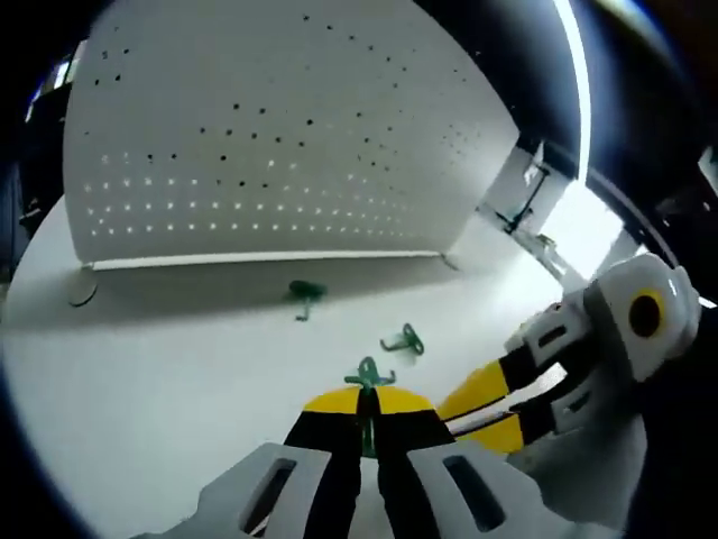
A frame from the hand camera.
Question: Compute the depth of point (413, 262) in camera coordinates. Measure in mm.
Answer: 474mm

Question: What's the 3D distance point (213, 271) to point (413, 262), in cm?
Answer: 36.2cm

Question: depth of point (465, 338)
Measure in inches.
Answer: 13.6in

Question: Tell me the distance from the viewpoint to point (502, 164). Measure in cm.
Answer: 43.8cm

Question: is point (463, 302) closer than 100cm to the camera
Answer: yep

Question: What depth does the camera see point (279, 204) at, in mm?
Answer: 254mm

